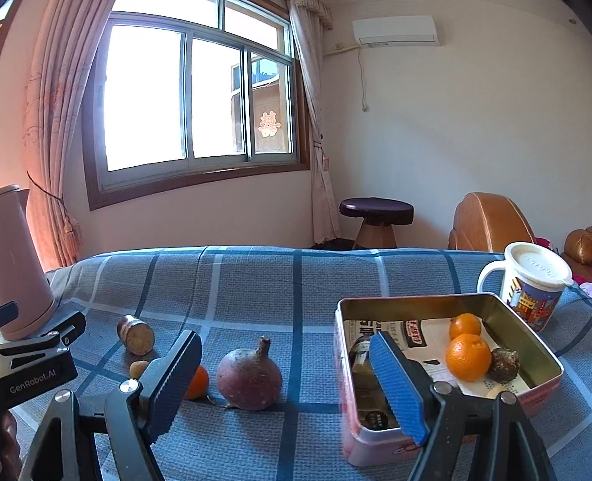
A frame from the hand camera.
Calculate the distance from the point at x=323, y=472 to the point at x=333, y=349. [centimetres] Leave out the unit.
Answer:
13.3
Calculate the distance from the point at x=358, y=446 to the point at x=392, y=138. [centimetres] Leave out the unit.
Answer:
243.4
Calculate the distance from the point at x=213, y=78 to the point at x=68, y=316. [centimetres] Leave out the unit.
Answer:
174.7
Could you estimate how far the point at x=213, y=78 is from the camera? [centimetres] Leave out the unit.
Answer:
139.7
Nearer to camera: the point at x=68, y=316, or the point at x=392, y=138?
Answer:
point at x=68, y=316
